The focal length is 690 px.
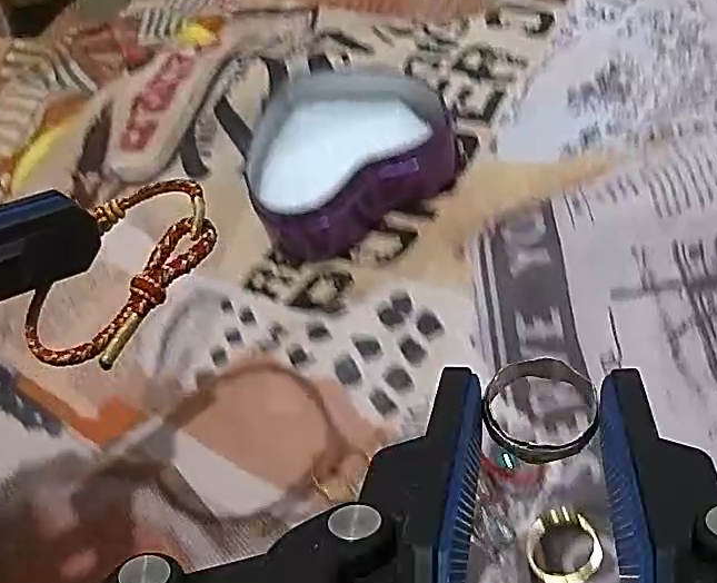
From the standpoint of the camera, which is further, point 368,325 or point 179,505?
point 368,325

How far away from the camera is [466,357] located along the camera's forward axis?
0.707 ft

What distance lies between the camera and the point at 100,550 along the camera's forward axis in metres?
0.191

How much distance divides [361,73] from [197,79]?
0.121 meters

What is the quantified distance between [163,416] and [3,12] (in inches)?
71.98

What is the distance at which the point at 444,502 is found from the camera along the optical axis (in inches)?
3.51

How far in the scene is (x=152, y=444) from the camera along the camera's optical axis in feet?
0.725

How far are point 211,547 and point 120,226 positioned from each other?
0.212 metres

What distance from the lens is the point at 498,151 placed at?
0.323 metres

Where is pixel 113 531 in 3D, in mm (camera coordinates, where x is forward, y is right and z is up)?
(196, -79, -74)

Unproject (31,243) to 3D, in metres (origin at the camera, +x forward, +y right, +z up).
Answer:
(0.163, -0.085, 0.010)

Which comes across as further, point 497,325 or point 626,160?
point 626,160

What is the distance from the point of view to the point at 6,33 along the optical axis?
1.621 meters

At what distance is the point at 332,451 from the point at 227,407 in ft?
0.139

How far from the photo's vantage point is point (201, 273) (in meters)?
0.328

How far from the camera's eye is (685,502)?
0.079 meters

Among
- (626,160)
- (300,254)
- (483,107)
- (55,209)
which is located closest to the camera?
(55,209)

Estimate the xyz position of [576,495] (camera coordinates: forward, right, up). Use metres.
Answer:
(0.175, 0.057, -0.057)

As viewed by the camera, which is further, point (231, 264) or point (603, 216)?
point (231, 264)

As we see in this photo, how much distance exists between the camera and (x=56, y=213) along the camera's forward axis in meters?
0.169

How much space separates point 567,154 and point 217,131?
0.199m

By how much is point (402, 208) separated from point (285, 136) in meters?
0.076

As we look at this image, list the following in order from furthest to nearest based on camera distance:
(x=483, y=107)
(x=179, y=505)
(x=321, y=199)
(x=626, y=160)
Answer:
(x=483, y=107) → (x=321, y=199) → (x=626, y=160) → (x=179, y=505)
